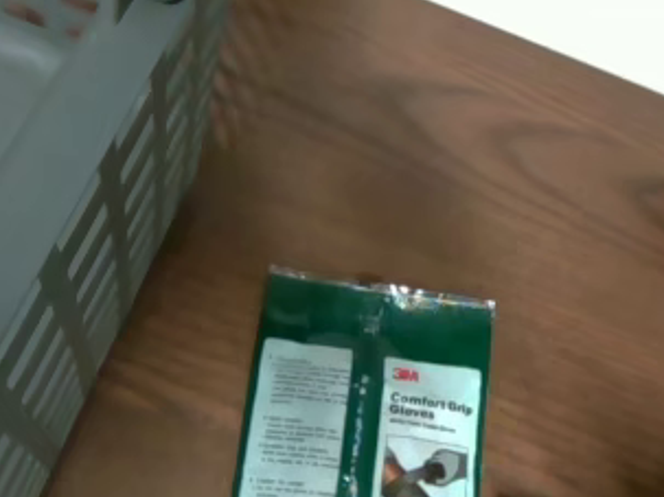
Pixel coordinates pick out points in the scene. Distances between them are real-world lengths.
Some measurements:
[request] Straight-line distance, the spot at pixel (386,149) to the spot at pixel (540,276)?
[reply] 135 millimetres
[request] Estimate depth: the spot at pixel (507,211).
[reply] 486 millimetres
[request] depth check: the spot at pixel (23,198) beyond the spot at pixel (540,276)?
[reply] no
